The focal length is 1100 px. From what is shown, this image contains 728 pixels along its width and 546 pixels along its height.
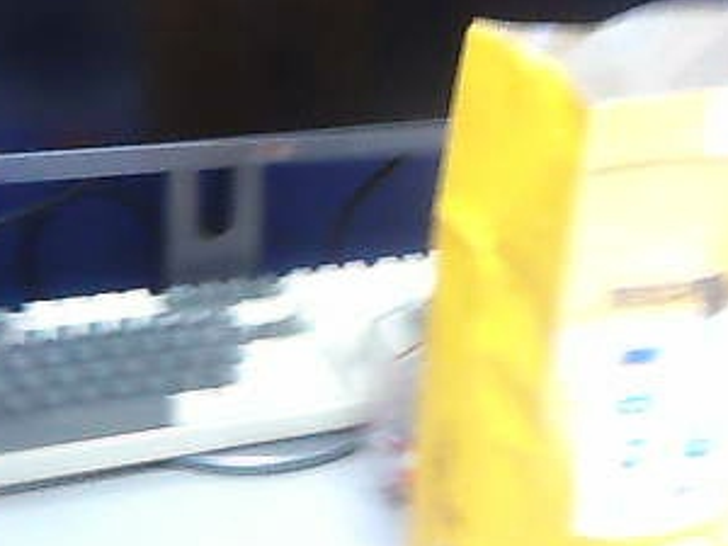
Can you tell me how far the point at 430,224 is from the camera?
0.857m

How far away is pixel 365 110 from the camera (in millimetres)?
630

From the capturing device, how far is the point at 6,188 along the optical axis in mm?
721

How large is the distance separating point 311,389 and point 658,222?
336 millimetres

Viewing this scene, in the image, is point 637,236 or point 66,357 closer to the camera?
point 637,236

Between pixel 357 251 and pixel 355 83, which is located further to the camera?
pixel 357 251

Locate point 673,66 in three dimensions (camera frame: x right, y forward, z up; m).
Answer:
(0.121, 0.443, 0.082)

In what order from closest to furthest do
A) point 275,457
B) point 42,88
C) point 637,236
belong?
point 637,236
point 42,88
point 275,457

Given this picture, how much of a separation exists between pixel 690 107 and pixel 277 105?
0.304 meters

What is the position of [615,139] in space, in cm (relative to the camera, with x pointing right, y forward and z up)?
(7.6, 34.0, 4.1)

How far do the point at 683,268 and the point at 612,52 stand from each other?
3.97 inches

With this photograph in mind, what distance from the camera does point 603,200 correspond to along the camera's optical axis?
1.144ft

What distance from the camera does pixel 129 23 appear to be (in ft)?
1.806

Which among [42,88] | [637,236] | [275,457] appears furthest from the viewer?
[275,457]

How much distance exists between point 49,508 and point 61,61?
237mm

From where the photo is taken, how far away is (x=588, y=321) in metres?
0.369

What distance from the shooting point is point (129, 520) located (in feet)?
1.914

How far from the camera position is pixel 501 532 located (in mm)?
430

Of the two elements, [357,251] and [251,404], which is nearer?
[251,404]

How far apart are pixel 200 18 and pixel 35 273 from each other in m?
0.274

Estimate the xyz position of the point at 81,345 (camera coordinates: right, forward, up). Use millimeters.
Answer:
(-171, 661, -45)

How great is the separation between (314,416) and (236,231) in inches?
6.08

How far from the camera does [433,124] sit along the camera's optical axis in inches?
25.73
